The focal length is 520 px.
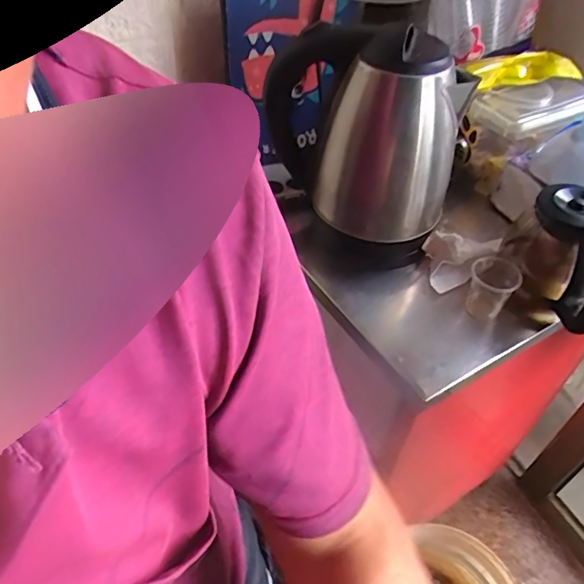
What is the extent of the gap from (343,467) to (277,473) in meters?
0.04

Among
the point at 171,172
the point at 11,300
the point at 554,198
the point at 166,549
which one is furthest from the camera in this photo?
the point at 554,198

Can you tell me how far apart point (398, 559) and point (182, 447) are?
15.3 centimetres

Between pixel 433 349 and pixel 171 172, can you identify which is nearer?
pixel 171 172

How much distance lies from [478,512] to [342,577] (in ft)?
3.25

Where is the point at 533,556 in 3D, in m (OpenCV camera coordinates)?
(0.495, 0.541, 1.070)

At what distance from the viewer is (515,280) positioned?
1.867 ft

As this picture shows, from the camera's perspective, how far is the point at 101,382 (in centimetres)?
20.1

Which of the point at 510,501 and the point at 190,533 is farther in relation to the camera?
the point at 510,501

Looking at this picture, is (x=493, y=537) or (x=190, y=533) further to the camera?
(x=493, y=537)

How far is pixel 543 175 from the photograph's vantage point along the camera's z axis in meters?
0.64

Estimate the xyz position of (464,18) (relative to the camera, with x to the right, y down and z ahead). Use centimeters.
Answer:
(22.1, -34.9, 66.9)

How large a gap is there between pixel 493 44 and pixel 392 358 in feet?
1.57

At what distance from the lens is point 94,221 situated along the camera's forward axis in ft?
0.49

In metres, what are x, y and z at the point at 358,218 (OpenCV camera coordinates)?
(0.076, -0.084, 0.598)

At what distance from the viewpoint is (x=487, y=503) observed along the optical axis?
1.15 meters

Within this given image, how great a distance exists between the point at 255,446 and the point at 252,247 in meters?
0.10

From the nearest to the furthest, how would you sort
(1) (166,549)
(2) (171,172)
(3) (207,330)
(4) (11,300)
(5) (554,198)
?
(2) (171,172)
(4) (11,300)
(3) (207,330)
(1) (166,549)
(5) (554,198)

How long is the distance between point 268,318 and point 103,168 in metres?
0.13

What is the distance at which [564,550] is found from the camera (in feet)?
3.53

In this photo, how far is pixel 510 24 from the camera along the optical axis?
0.71 metres

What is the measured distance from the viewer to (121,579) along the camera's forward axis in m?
0.25

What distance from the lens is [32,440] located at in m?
0.17
